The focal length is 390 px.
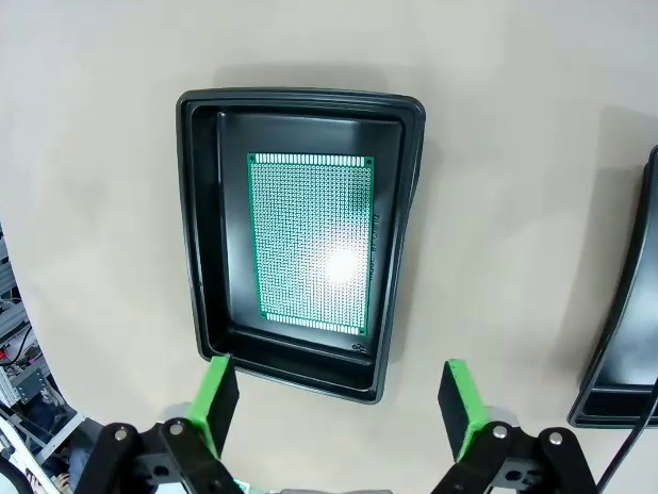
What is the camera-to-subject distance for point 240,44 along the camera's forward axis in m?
0.21

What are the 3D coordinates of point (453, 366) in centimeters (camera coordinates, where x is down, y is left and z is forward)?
(4.2, -4.3, 12.3)

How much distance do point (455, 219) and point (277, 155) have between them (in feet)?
0.37

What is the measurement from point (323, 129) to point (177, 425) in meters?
0.17

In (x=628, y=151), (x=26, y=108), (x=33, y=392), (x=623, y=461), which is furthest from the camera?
(x=33, y=392)

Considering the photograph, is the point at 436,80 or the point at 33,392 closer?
the point at 436,80

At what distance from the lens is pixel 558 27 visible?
0.516 ft

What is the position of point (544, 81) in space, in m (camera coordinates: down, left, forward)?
(-0.092, -0.118, 0.171)

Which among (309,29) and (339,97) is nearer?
(339,97)

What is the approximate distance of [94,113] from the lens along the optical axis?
0.26 meters

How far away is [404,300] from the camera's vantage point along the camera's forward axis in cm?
24.1

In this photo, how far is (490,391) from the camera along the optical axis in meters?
0.25

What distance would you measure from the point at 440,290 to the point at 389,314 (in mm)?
44

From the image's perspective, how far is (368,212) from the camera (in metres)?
0.22

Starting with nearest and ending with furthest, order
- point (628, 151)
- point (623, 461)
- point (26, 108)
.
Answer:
point (628, 151), point (623, 461), point (26, 108)

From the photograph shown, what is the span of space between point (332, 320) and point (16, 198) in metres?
0.38

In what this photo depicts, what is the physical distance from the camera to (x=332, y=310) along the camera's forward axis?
25.7cm

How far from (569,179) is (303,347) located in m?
0.21

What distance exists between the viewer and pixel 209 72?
221mm

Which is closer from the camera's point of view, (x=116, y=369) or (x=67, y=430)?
(x=116, y=369)

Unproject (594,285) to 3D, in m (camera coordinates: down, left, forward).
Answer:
(0.024, -0.170, 0.201)

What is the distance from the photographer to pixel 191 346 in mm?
310

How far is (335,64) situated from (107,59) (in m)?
0.18
